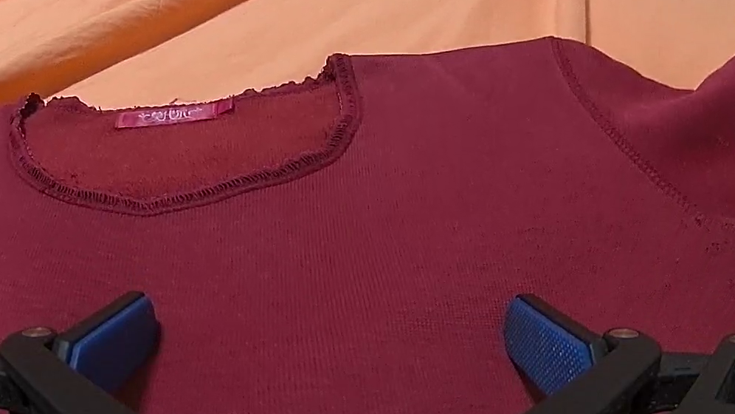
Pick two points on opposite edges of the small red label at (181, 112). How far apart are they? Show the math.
Real size: about 5.5 cm
Edges: (115, 121), (233, 106)
Size in pixels = sqrt((233 - 115)^2 + (121 - 106)^2) = 119 px
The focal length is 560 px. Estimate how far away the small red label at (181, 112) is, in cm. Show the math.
Distance from the camera = focal length * real size / size in pixels = 560 * 5.5 / 119 = 25.9 cm
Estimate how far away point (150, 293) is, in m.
0.15
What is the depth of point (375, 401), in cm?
12.2
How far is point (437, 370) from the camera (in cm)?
12.8
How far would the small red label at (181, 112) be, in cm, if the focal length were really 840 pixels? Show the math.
Distance from the camera = focal length * real size / size in pixels = 840 * 5.5 / 119 = 38.8 cm
